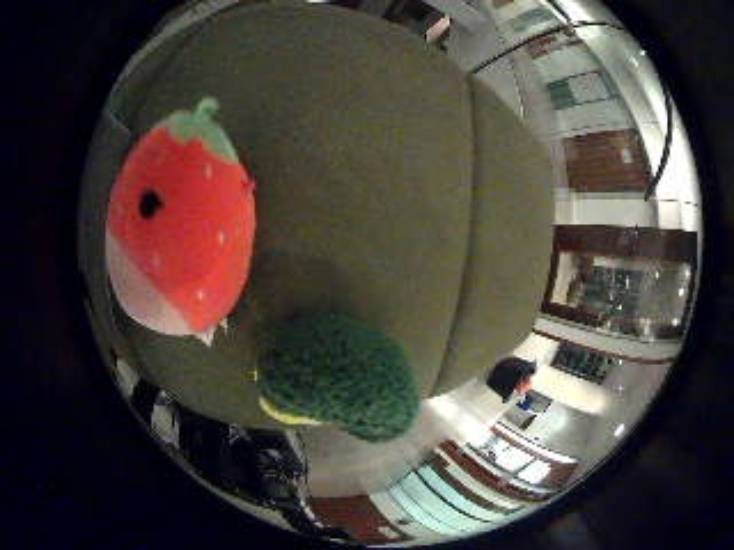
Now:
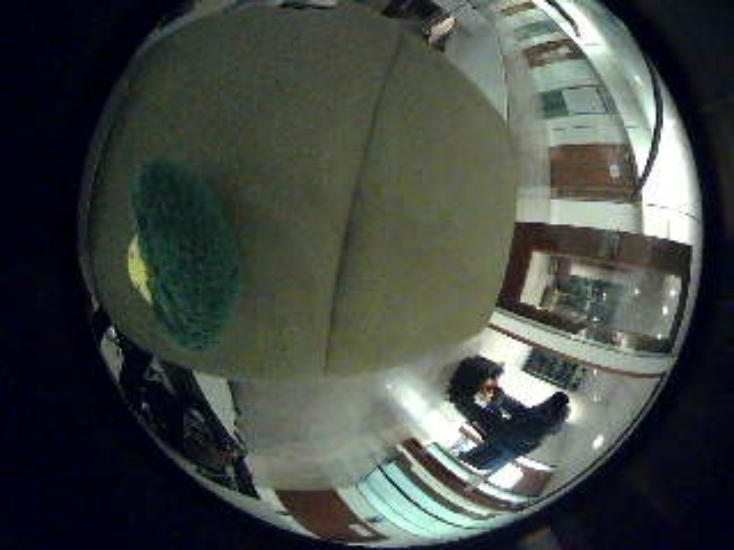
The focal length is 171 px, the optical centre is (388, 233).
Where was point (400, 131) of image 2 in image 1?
[490, 197]
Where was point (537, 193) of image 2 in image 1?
[560, 195]
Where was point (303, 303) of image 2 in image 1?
[431, 352]
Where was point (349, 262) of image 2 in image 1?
[463, 314]
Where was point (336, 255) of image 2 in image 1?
[455, 312]
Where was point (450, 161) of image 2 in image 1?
[517, 209]
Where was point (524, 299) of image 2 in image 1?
[555, 299]
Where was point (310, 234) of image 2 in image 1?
[441, 302]
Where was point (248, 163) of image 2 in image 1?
[395, 258]
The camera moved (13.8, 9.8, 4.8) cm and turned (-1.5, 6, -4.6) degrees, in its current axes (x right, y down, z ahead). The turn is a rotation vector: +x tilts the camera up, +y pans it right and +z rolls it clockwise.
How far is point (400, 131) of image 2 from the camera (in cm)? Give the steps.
Match in image 1: (490, 197)
Lens distortion: too large to triangulate
Depth by eye ≈ 23.8 cm
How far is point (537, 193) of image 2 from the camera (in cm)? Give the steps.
Match in image 1: (560, 195)
Lens distortion: too large to triangulate
Depth by eye ≈ 121.7 cm
